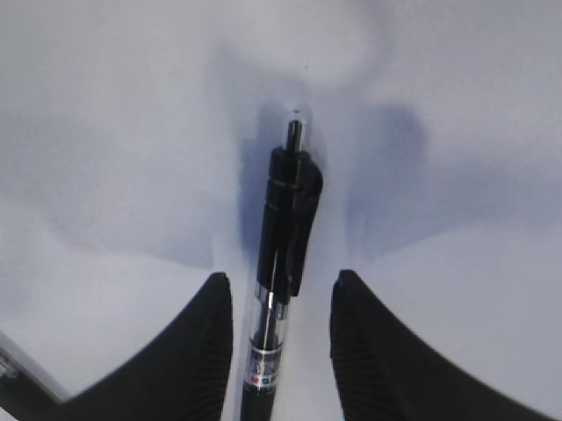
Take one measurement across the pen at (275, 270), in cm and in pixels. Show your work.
Real size ≈ 1.5 cm
Edges: (257, 268), (302, 274)
Size in the image = √((302 − 257)² + (274 − 268)²) = 45 px
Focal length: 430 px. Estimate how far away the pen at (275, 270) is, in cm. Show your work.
Depth = focal length × real size / size in the image = 430 × 1.5 / 45 = 14.3 cm
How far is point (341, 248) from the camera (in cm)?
13.9
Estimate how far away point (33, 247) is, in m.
0.141
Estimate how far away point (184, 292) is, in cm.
14.7
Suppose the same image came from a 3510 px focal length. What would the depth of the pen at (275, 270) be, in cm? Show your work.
Depth = focal length × real size / size in the image = 3510 × 1.5 / 45 = 117.0 cm
